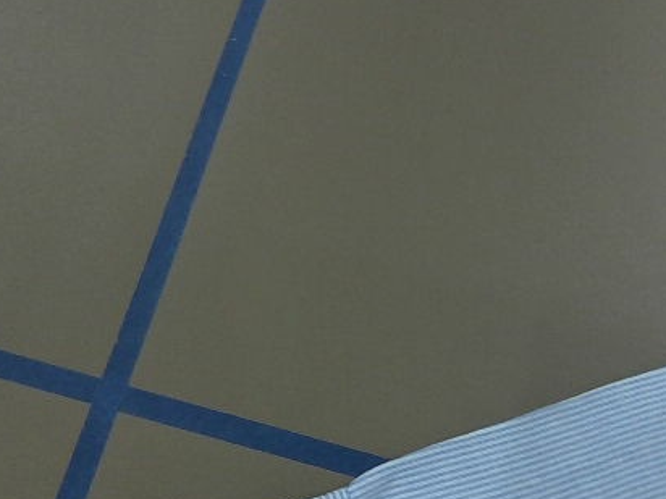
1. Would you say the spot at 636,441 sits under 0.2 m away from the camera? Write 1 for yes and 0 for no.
0
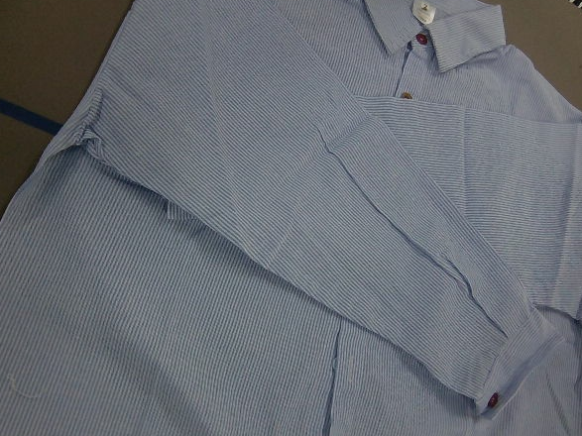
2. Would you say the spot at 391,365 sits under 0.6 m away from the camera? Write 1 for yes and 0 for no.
1
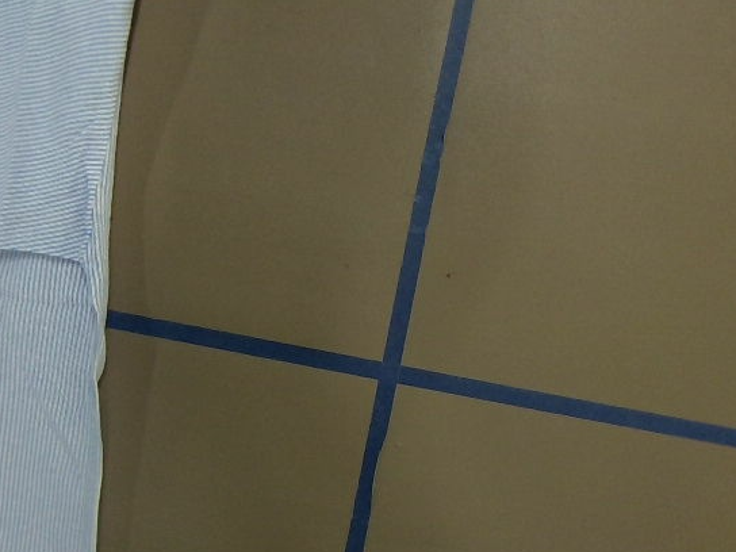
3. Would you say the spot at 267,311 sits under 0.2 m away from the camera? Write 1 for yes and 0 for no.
0
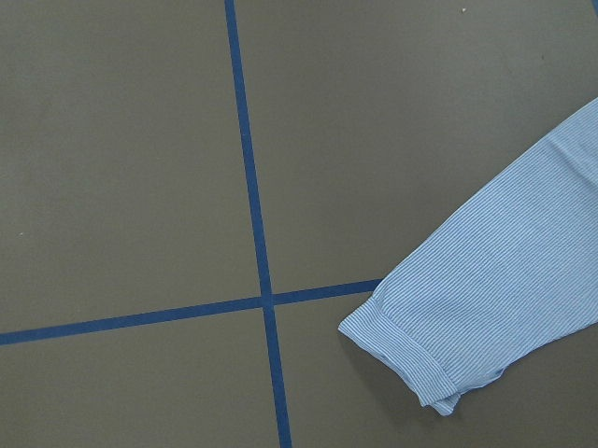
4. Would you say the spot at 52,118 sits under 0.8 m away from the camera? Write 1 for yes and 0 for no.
1
